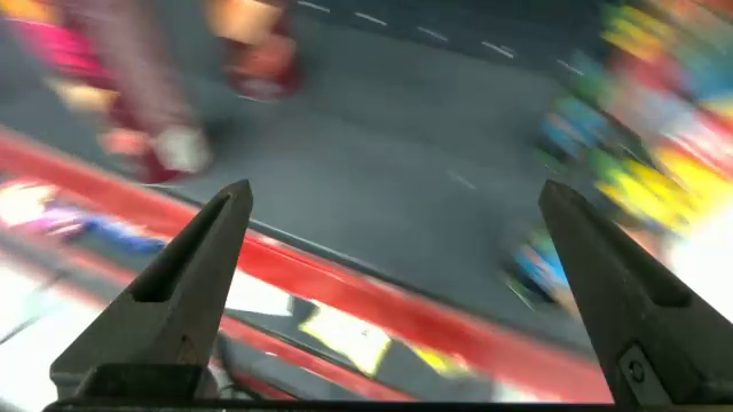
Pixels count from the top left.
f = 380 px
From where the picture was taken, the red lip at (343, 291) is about 26.9 centimetres away.
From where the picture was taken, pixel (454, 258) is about 26.8 centimetres away.
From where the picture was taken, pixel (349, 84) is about 38.2 centimetres away.
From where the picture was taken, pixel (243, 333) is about 66.9 centimetres away.
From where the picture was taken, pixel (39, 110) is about 35.9 centimetres away.
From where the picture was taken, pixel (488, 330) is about 24.8 centimetres away.
